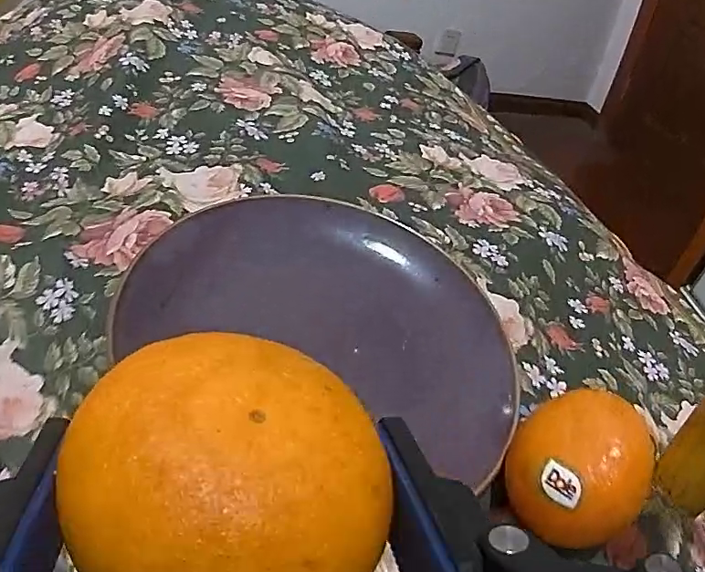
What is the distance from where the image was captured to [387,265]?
312mm

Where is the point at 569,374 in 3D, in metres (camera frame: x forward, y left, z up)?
(0.302, -0.125, -0.049)

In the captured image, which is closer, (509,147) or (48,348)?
(48,348)

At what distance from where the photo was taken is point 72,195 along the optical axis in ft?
1.101

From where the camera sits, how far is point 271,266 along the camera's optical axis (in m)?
0.292

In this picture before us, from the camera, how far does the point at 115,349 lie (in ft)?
0.709

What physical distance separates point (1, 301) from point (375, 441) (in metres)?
0.215

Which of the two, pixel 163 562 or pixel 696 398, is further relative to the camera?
pixel 696 398

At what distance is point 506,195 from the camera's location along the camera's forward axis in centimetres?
44.3

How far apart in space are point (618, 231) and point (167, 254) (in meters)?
1.750

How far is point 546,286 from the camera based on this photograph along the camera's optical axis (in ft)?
1.169

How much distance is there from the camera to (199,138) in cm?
40.1

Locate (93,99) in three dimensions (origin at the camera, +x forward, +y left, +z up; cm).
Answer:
(41.0, 20.8, 15.6)

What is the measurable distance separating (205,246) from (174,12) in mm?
368

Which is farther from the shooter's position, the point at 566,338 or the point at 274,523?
the point at 566,338

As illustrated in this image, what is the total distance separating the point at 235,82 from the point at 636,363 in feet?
1.291

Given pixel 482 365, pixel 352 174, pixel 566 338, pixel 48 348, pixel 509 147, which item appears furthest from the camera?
pixel 509 147

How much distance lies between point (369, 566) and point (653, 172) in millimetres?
2339

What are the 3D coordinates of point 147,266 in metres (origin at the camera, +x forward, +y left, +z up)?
(0.254, 0.097, 0.009)

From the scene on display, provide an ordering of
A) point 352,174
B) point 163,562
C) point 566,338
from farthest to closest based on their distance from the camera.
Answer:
point 352,174
point 566,338
point 163,562

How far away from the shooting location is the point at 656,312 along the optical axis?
0.407m

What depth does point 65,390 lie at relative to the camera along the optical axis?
20.9cm

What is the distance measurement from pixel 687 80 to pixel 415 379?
2.150m
